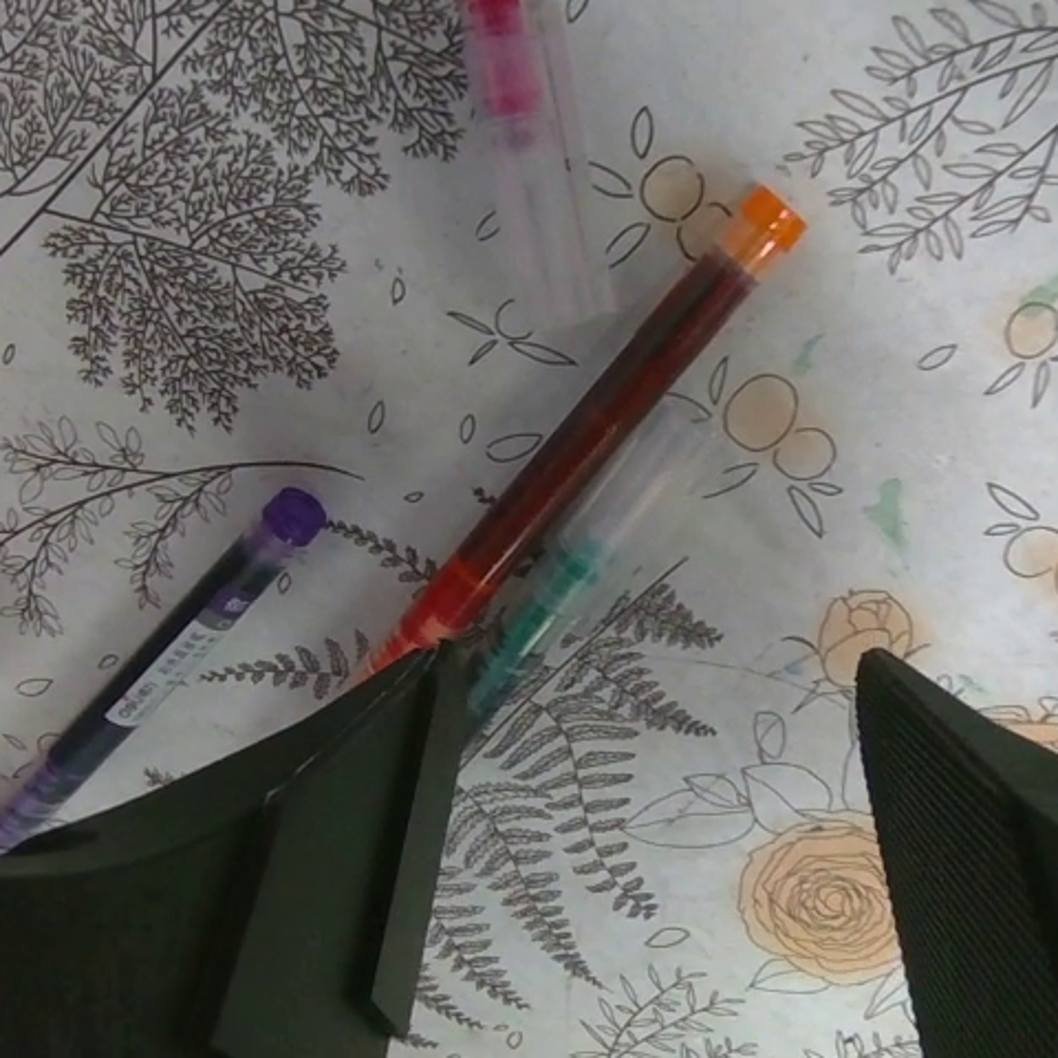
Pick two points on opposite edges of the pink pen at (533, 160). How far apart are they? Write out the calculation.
Real size ≈ 1.2 cm
Edges: (494, 167), (579, 152)
Size in pixels = √((579 − 494)² + (167 − 152)²) = 86 px
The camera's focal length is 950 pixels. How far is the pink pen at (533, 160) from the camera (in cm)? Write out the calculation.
Distance = focal length × real size ÷ size in pixels = 950 × 1.2 ÷ 86 = 13.3 cm
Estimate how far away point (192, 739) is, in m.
0.19
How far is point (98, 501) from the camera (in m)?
0.17
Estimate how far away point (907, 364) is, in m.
0.15
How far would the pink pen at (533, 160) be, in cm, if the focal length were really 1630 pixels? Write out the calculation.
Distance = focal length × real size ÷ size in pixels = 1630 × 1.2 ÷ 86 = 22.7 cm
